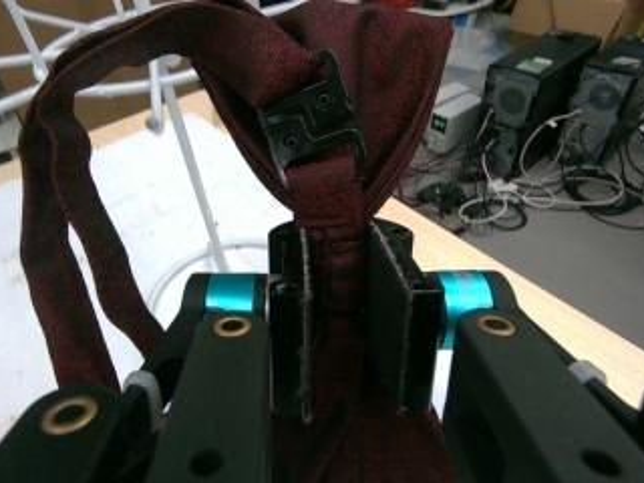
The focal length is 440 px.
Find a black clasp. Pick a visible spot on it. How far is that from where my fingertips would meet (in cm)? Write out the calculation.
Where the fingertips would meet: at (325, 266), depth ≈ 11.2 cm
Black clasp: at (308, 121), depth ≈ 9.3 cm
Forward = object depth − fingertip depth = 9.3 − 11.2 = -1.9 cm
Right of the fingertips ≈ -0.5 cm
Down from the fingertips ≈ -3.2 cm
Total distance = √(forward² + right² + down²) = √((-1.9)² + (-0.5)² + (-3.2)²) = 3.8 cm
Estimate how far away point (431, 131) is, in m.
1.609
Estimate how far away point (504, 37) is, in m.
2.404
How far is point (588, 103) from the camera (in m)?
1.352
